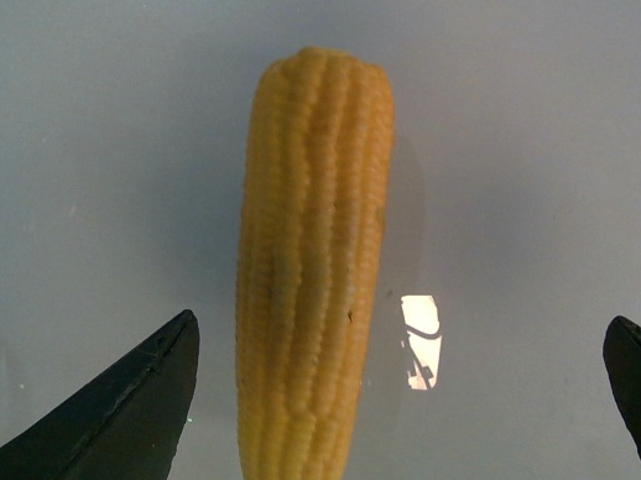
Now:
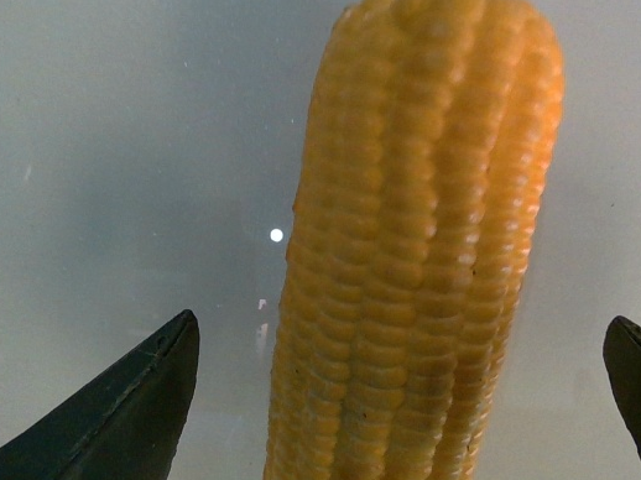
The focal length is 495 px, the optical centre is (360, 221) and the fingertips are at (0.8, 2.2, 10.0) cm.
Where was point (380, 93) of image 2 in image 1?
[276, 112]
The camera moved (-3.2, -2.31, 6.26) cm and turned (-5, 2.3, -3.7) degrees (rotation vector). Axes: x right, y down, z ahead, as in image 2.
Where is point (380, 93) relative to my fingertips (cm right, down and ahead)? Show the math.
Same point in image 1: (276, 112)
Lens distortion: small
Corrected for the turn = (276, 112) rotated by (5, -2.3, 3.7) degrees = (262, 59)
Shift in x = 262 - 380 = -118 px
Pixels from centre = 262 - 360 = -98 px
Depth = (focal length · move right - pixels from centre · move ahead) / shift = (495 · (-3.2) - (-98) · 6.26) / (-118) = (-1584 - (-613.48)) / (-118) = -970.52 / (-118) = 8.2 cm
Right of the camera = (x - centre x) · depth / focal length = (380 - 360) · 8.2 / 495 = 0.3 cm
Down from the camera = (y - centre y) · depth / focal length = (93 - 221) · 8.2 / 495 = -2.1 cm
From the fingertips = (right, down, depth) - fingertips = (0.3, -2.1, 8.2) - (0.8, 2.2, 10.0) = (-0.5, -4.3, -1.8) cm
Between the fingers? no
